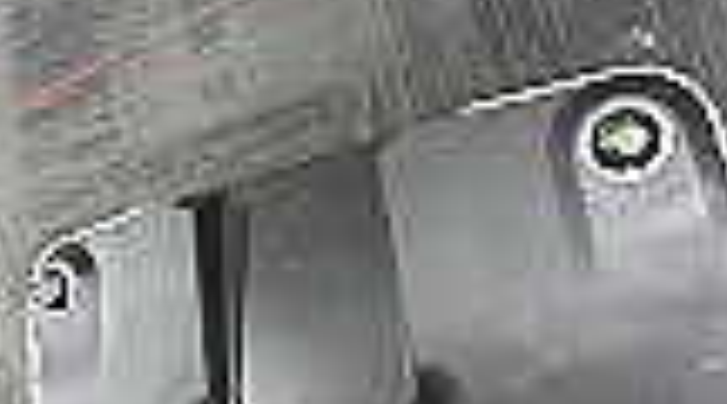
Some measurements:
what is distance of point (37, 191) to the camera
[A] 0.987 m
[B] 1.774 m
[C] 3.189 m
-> [A] 0.987 m
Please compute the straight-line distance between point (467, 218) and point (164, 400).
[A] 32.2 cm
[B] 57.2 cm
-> [A] 32.2 cm
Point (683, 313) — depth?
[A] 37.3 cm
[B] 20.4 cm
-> [A] 37.3 cm
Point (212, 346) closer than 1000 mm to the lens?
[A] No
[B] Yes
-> [B] Yes
